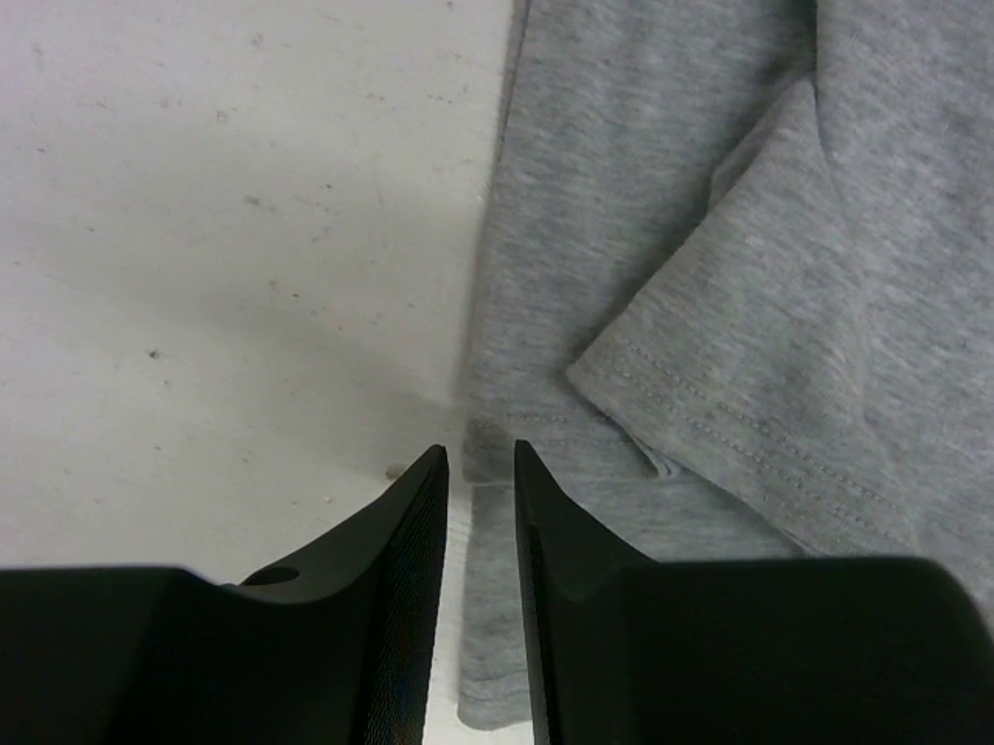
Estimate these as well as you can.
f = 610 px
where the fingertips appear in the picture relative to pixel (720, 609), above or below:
above
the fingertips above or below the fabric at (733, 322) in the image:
below
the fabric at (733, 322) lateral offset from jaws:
5.5 centimeters right
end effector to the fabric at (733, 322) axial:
1.1 centimeters
